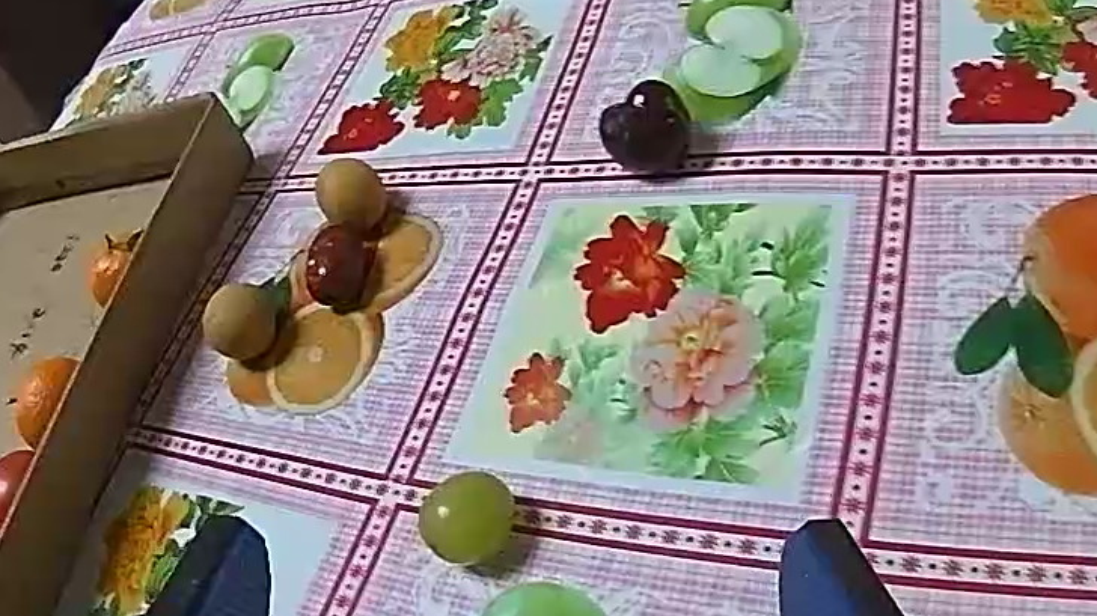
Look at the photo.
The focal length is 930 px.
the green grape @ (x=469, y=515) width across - 2.5 centimetres
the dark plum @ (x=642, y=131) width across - 2.8 centimetres
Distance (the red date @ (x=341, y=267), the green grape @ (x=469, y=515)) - 11.7 centimetres
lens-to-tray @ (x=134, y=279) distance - 31.7 centimetres
